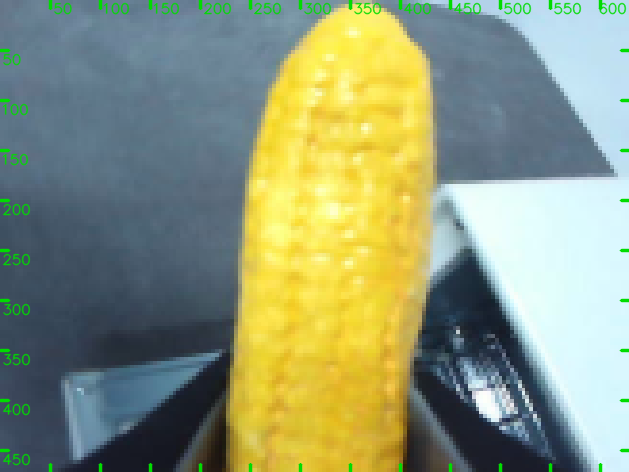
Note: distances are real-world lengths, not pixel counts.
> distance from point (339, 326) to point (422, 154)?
It's about 3.1 centimetres.
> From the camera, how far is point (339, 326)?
9.3 centimetres from the camera.
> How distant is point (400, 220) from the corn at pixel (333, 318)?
Around 1.9 centimetres, point to point.
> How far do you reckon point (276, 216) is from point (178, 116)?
I get 45.8 centimetres.
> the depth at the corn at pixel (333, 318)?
The corn at pixel (333, 318) sits about 9.3 centimetres away.
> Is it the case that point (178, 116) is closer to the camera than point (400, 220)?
No
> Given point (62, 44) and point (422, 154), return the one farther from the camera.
The farther one is point (62, 44).
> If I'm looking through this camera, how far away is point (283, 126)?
Roughly 9.7 centimetres from the viewpoint.
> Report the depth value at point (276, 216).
Maybe 9.5 centimetres.
